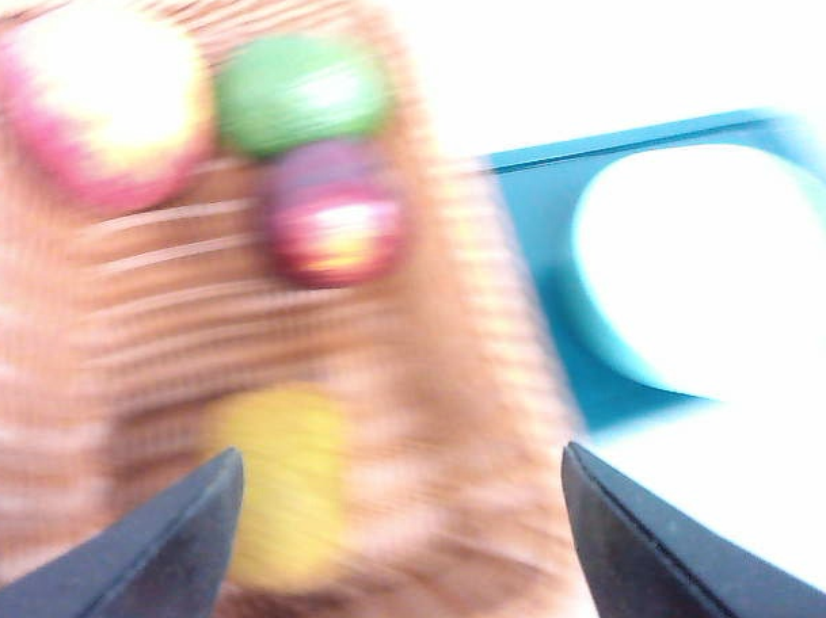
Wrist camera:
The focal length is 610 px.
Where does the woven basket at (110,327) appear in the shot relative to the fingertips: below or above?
above
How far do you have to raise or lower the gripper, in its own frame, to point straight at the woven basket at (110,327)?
0.024 metres down
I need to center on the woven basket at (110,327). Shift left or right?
left
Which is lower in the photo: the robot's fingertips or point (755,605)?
point (755,605)
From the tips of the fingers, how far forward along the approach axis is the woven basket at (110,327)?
around 0.135 metres
